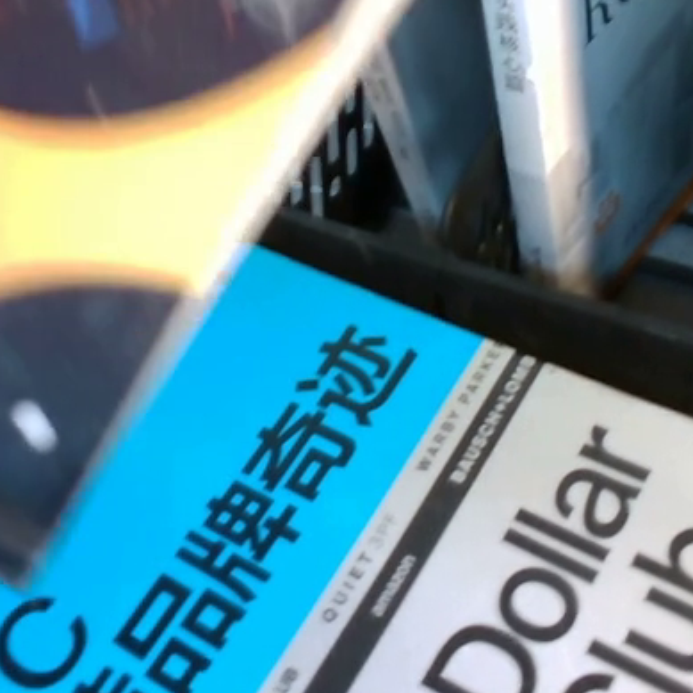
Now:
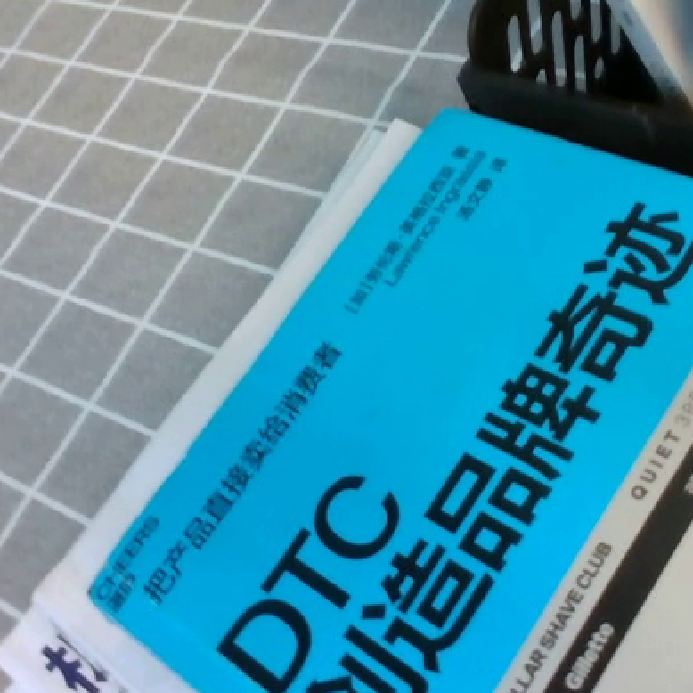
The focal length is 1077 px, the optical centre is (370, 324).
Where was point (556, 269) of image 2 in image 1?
[268, 386]
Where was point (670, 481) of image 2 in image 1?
[360, 604]
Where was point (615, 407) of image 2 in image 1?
[315, 527]
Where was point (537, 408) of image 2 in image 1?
[239, 527]
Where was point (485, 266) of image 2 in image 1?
[200, 379]
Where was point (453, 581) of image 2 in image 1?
out of view
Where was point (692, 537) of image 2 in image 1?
[375, 661]
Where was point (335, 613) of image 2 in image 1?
out of view
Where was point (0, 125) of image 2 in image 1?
out of view
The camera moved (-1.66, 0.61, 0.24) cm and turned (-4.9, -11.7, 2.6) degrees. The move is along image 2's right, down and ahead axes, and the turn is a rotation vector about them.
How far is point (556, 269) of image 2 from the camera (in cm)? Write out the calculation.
Match in image 1: (268, 386)
Lens distortion: small
With the camera's turn undone = (268, 386) rotated by (4.9, 11.7, -2.6) degrees = (490, 293)
Parallax in x = 490 - 556 = -66 px
Pixels from centre = 490 - 370 = 120 px
Depth = (focal length · move right - pixels from centre · move ahead) / parallax = (1077 · (-1.66) - 120 · 0.24) / (-66) = (-1787.82 - 28.8) / (-66) = -1816.62 / (-66) = 27.5 cm
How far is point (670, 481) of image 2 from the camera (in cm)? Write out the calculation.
Match in image 1: (360, 604)
Lens distortion: small
With the camera's turn undone = (360, 604) rotated by (4.9, 11.7, -2.6) degrees = (592, 507)
Parallax in x = 592 - 670 = -78 px
Pixels from centre = 592 - 370 = 222 px
Depth = (focal length · move right - pixels from centre · move ahead) / parallax = (1077 · (-1.66) - 222 · 0.24) / (-78) = (-1787.82 - 53.28) / (-78) = -1841.1 / (-78) = 23.6 cm
